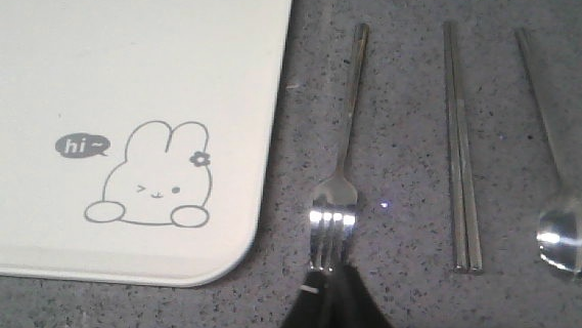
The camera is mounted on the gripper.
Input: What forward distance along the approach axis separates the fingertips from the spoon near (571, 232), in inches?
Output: Approx. 5.7 in.
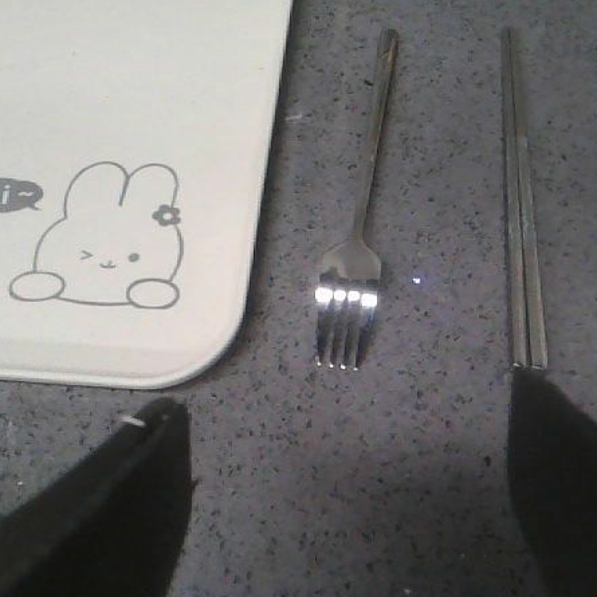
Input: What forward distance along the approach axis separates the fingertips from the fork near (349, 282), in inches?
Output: Approx. 6.0 in.
